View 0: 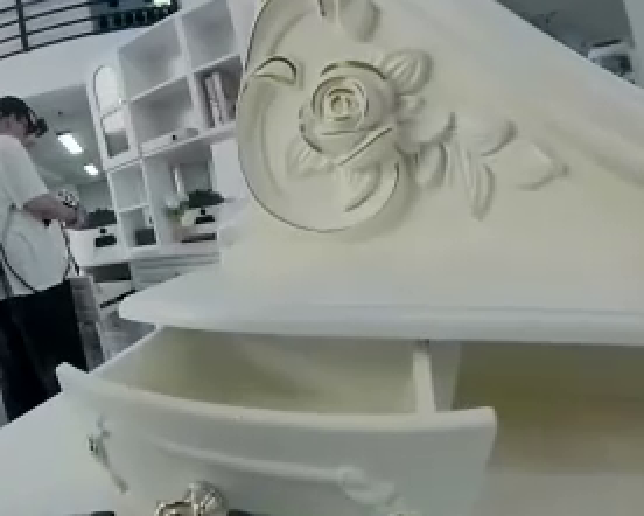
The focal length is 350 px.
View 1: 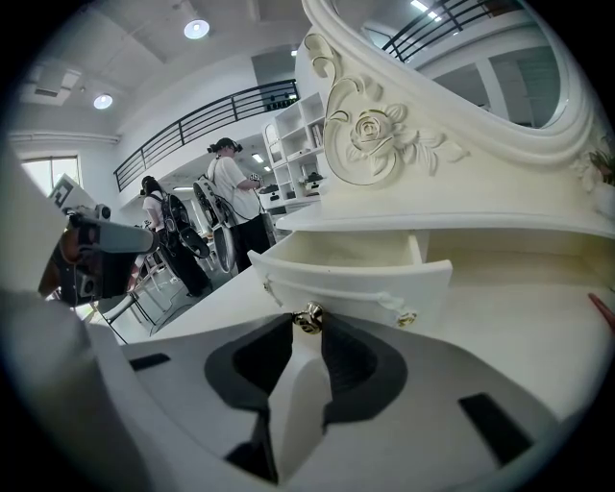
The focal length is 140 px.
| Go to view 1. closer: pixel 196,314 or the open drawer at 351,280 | open drawer at 351,280 |
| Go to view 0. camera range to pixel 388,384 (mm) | 154 |
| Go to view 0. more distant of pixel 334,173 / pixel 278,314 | pixel 334,173 |
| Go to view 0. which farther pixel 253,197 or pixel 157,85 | pixel 157,85 |
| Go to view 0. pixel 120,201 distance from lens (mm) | 1917 |
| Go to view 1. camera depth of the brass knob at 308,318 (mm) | 101 |
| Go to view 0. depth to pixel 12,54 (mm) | 2367 |
